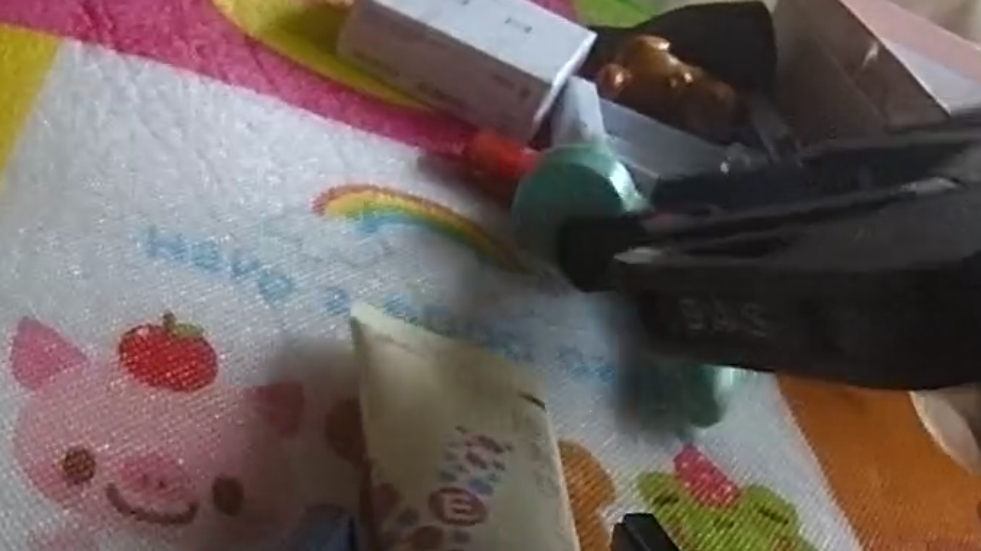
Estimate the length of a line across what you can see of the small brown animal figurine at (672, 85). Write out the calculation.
Physical size ≈ 4.8 cm
Edge pixels: (611, 58), (740, 115)
Apparent size = √((740 - 611)² + (115 - 58)²) = 141 px
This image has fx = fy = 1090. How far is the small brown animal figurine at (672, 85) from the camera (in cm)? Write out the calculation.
Depth = focal length × physical size / apparent size = 1090 × 4.8 / 141 = 37.1 cm
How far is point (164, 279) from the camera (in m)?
0.208
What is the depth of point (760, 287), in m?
0.165
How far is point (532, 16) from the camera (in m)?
0.361
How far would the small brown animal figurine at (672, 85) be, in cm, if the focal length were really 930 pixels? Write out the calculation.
Depth = focal length × physical size / apparent size = 930 × 4.8 / 141 = 31.7 cm
